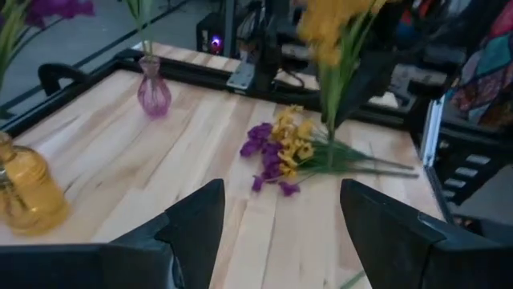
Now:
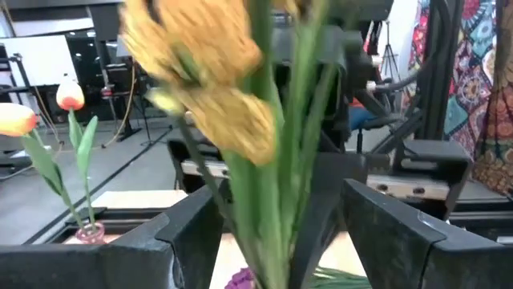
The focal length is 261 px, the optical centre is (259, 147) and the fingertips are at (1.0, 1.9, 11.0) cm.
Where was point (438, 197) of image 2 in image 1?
[438, 81]
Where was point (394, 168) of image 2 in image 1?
[418, 60]
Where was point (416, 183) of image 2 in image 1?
[429, 72]
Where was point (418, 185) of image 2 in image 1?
[429, 74]
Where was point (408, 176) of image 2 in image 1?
[425, 67]
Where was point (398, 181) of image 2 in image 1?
[419, 69]
